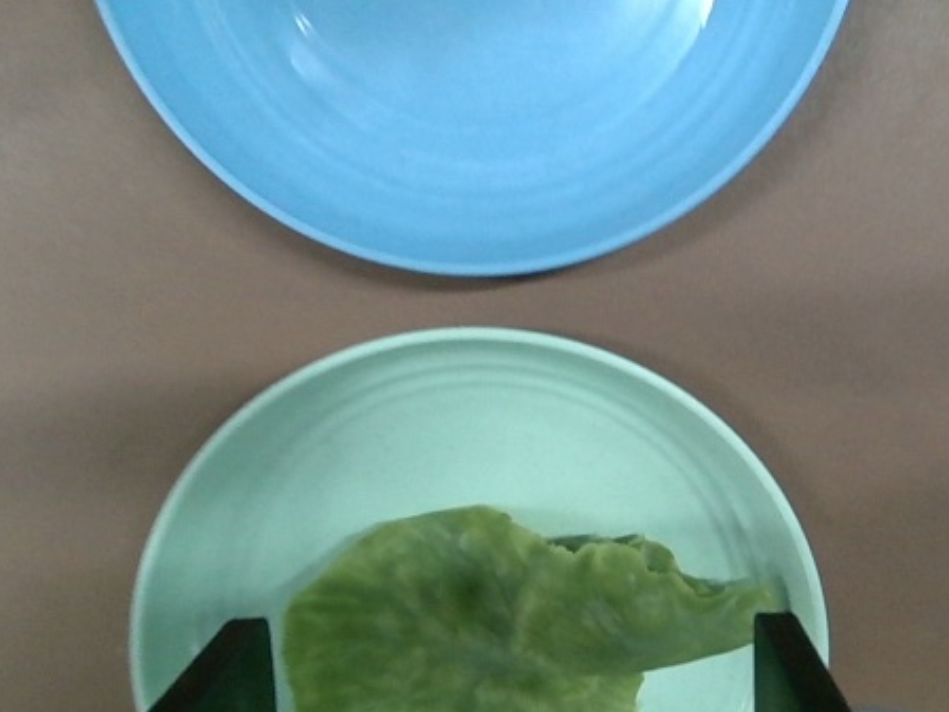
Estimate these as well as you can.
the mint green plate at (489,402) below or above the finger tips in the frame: above
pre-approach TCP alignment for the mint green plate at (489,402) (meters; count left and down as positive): 0.01, -0.03
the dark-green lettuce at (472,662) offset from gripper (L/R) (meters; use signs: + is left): 0.02
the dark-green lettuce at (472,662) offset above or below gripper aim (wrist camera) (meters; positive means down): 0.05
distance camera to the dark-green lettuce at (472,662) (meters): 0.24
